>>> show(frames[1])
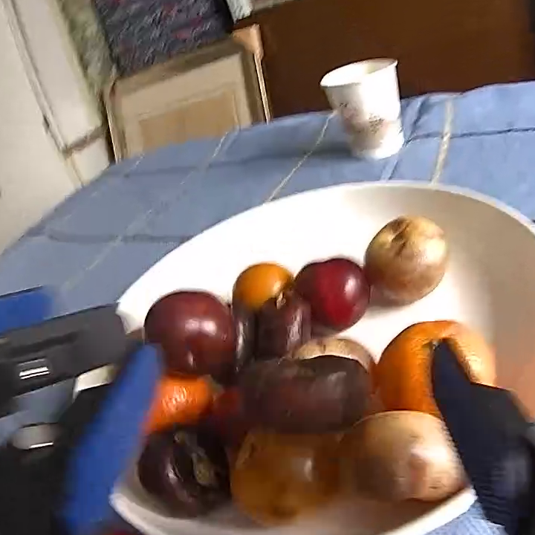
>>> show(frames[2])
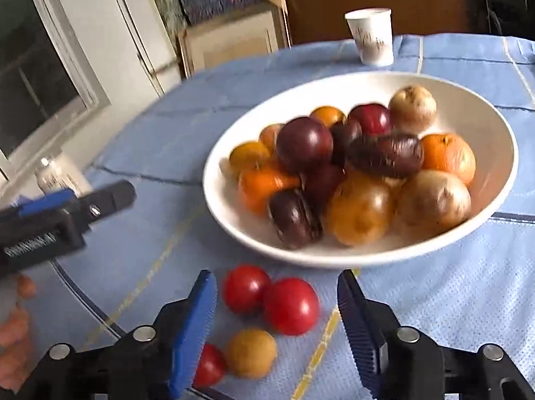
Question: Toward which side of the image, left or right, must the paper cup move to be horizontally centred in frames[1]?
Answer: Left.

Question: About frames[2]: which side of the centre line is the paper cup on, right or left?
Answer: Right.

